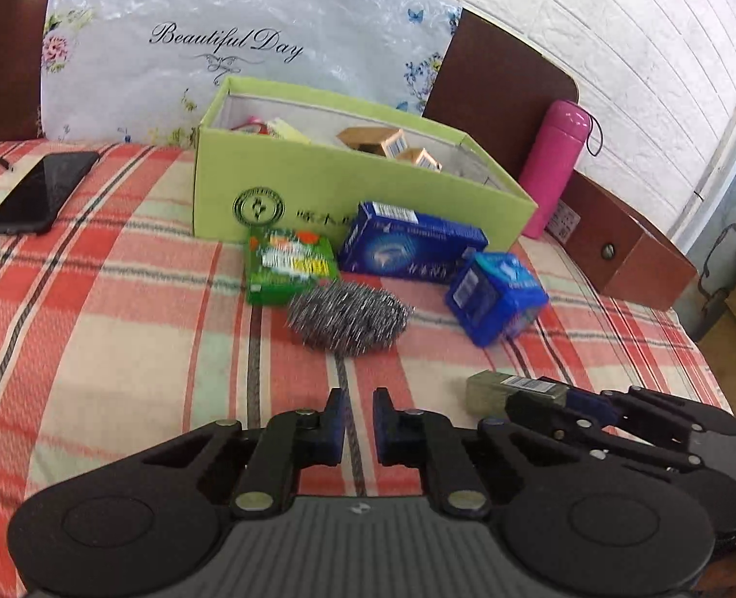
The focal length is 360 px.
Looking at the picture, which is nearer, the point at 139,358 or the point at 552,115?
the point at 139,358

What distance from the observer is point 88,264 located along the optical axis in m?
0.188

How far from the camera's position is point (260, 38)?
0.294 meters

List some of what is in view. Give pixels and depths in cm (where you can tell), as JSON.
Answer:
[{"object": "steel wool ball", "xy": [348, 317], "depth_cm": 19.4}, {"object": "green packet", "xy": [292, 262], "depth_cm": 23.0}, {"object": "phone", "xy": [42, 194]}, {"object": "long blue carton", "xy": [413, 247], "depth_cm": 26.5}]

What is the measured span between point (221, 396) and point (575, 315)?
14.26 inches

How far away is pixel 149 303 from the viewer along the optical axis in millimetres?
188

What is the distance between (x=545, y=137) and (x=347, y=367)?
15.41 inches

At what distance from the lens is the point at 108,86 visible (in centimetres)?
27.8

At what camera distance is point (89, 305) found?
169 mm

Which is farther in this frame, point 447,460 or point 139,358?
point 139,358

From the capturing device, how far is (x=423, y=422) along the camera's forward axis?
102mm

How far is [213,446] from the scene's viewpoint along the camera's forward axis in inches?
3.13

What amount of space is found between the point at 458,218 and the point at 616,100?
0.434 meters

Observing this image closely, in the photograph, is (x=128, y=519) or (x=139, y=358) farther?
(x=139, y=358)

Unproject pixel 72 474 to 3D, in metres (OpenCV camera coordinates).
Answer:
(-0.131, 0.077, 0.105)

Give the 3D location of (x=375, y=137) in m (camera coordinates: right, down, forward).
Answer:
(0.007, -0.141, 0.294)

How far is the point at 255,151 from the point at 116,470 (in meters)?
0.195

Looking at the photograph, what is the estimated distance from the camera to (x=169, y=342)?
0.579ft
